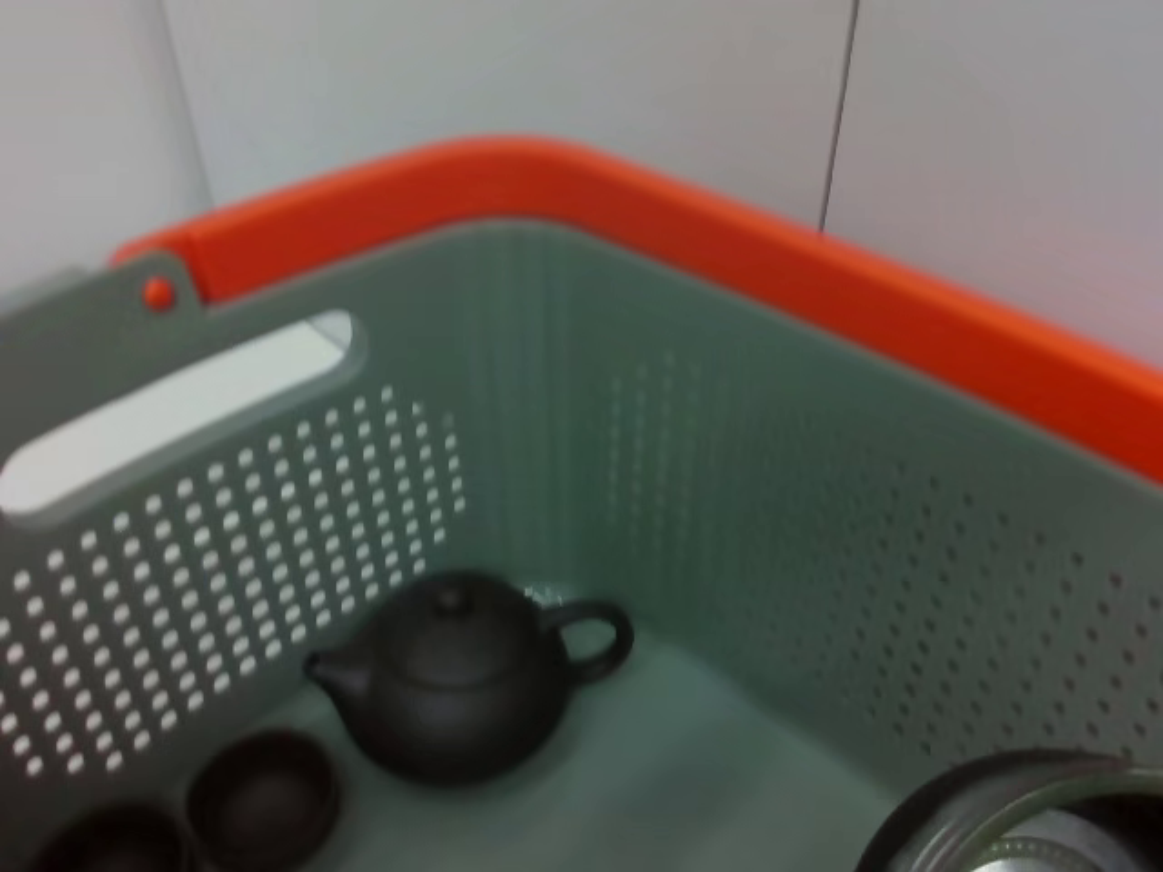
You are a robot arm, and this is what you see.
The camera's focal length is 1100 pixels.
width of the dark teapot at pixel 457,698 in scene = 8 cm
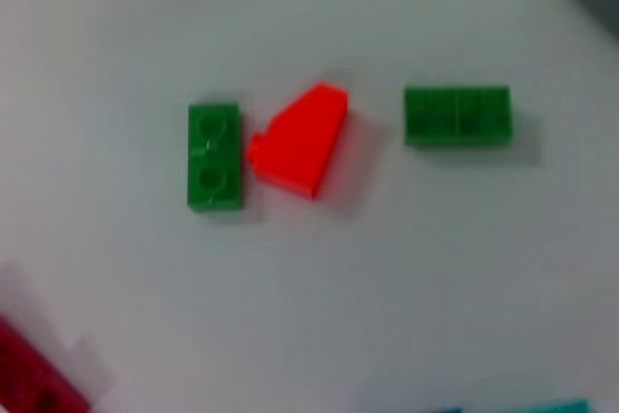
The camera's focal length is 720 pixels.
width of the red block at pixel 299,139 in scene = 2 cm
